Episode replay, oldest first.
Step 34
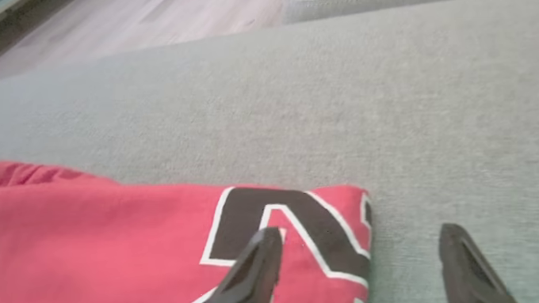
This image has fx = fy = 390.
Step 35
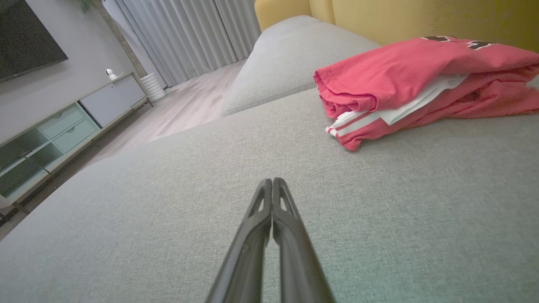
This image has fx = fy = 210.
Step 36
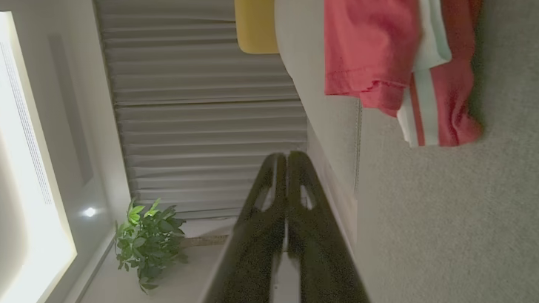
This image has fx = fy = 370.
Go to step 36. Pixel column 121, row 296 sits 3459 mm from the camera.
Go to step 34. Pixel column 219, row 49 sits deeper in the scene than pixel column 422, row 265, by 238 mm.
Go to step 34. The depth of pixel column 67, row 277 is 175 mm.
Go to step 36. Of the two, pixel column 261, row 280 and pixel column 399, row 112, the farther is pixel column 399, row 112.
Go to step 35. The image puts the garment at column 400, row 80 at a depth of 210 mm.
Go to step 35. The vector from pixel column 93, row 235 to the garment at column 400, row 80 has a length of 423 mm.
